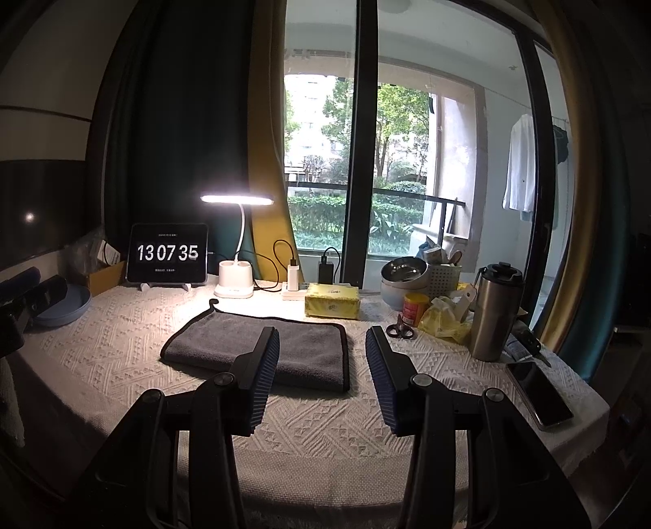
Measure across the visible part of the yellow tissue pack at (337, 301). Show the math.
Physical size ≈ 12.0 cm
Opposite edges: (304, 299), (359, 303)
Apparent size = sqrt((359 - 304)^2 + (303 - 299)^2) = 55 px
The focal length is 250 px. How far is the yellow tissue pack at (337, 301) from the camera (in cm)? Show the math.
Depth = focal length * physical size / apparent size = 250 * 12.0 / 55 = 54.5 cm
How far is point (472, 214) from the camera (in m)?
2.055
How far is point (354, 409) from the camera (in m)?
0.286
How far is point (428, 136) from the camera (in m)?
2.384
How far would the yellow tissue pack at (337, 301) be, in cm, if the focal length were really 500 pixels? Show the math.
Depth = focal length * physical size / apparent size = 500 * 12.0 / 55 = 109.1 cm
